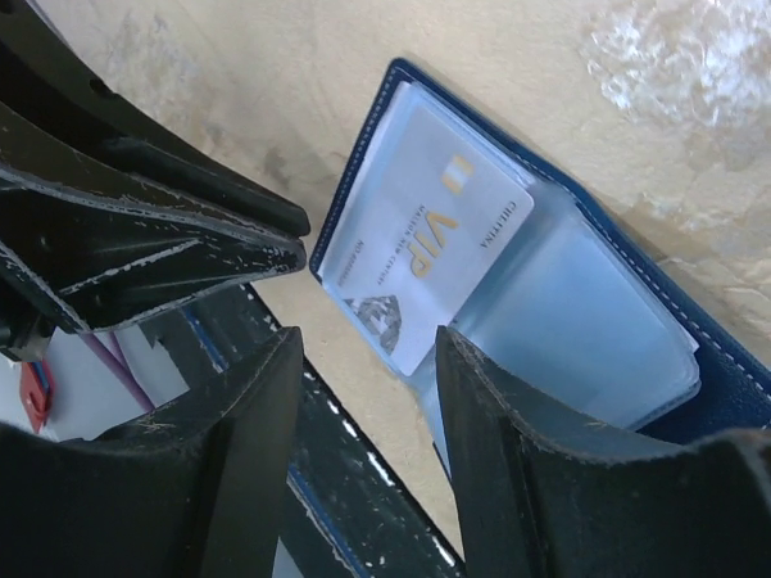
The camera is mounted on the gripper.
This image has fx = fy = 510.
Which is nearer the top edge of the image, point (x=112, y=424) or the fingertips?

The fingertips.

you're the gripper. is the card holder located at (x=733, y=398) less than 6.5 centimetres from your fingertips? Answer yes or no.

No.

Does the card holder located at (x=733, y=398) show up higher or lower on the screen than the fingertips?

Lower.

